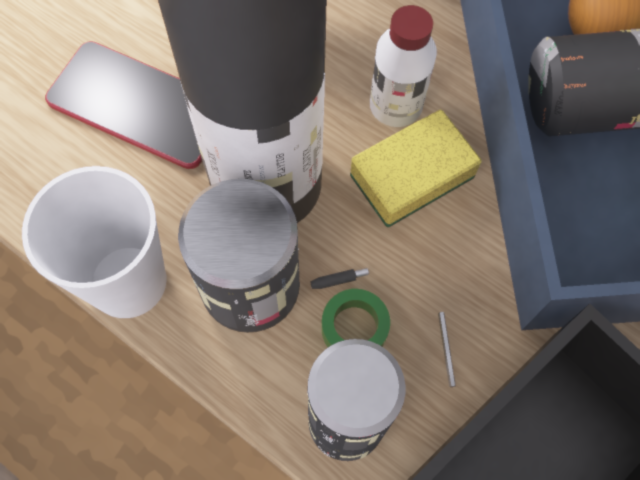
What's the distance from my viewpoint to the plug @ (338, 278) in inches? Approximately 22.0 inches
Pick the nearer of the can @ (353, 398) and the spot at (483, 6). The can @ (353, 398)
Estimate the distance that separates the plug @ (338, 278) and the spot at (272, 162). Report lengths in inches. Approximately 4.7 inches
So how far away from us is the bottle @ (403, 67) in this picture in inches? Approximately 21.5 inches
